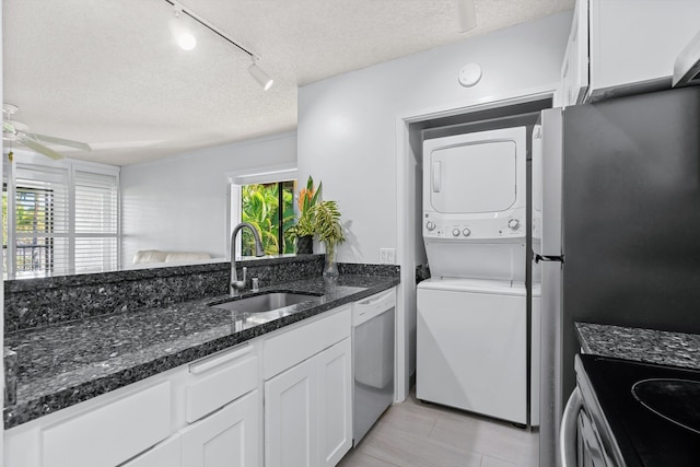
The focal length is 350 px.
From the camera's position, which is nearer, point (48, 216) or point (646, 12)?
point (646, 12)

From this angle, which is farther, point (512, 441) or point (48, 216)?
point (48, 216)

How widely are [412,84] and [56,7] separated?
7.02 feet

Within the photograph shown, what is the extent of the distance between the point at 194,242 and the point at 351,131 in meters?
3.50

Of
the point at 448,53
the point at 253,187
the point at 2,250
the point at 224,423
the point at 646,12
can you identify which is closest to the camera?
the point at 2,250

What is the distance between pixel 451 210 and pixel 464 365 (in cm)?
103

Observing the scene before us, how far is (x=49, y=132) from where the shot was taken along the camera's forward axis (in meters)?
4.25

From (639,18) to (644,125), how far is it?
434 millimetres

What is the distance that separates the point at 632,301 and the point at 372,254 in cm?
161

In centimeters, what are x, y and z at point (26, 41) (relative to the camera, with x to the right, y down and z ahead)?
(-210, -125, 225)

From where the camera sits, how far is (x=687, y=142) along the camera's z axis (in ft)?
3.73

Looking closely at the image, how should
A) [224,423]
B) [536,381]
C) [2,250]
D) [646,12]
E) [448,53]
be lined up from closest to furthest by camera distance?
[2,250] → [224,423] → [646,12] → [536,381] → [448,53]

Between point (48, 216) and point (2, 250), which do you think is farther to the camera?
point (48, 216)

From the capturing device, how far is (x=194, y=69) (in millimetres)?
2691

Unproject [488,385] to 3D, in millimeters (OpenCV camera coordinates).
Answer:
(868, 953, 2168)

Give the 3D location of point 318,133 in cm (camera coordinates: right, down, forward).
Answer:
(-25, -81, 281)

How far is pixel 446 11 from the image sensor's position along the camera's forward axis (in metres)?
1.96

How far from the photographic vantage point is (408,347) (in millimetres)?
2580

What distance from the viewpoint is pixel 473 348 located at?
7.23ft

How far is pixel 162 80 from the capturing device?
9.41ft

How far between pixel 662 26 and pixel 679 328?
3.51 feet

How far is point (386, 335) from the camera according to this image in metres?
2.27

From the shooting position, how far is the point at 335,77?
9.01 ft
